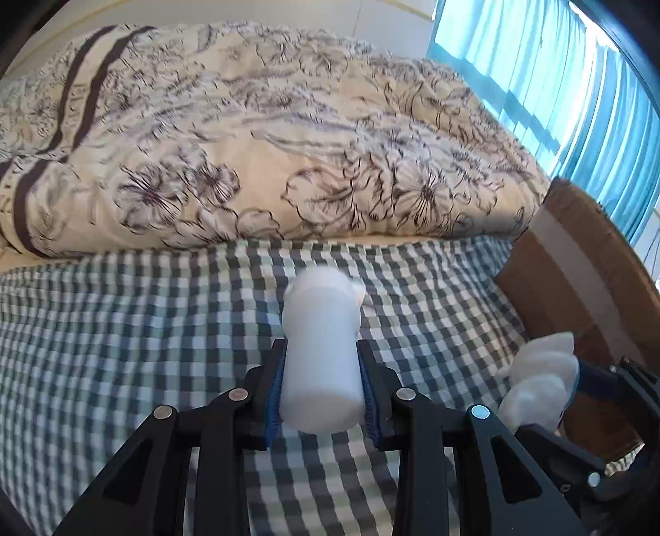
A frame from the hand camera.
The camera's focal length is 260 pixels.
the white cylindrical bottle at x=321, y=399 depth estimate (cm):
7.7
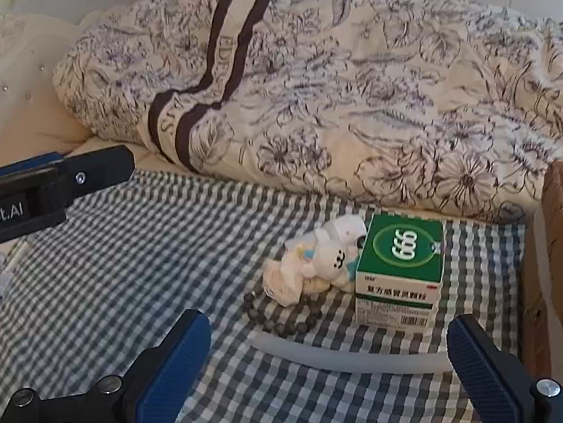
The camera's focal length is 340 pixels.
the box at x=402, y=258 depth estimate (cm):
30.6
